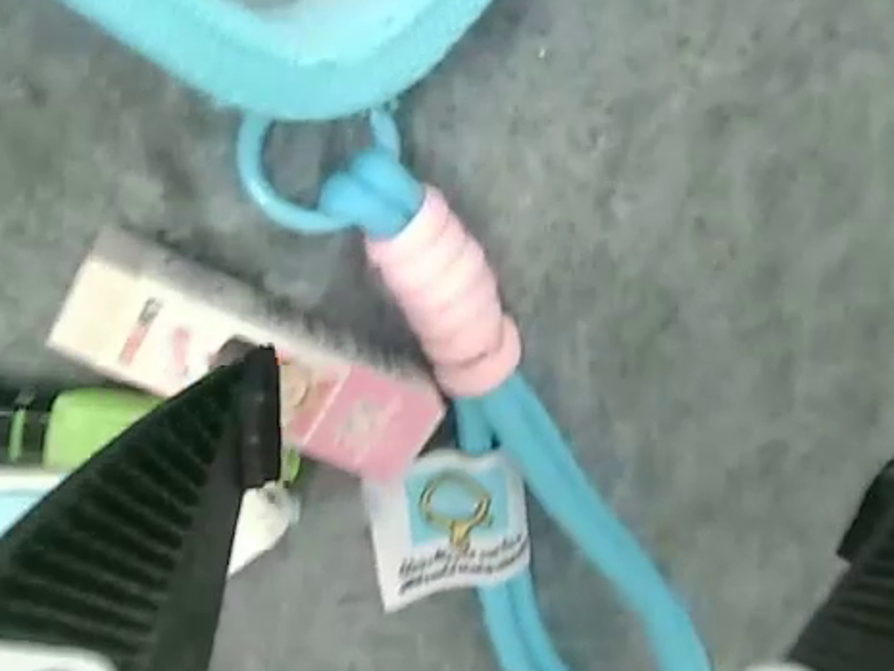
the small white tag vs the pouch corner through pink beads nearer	The pouch corner through pink beads
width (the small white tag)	0.030 meters
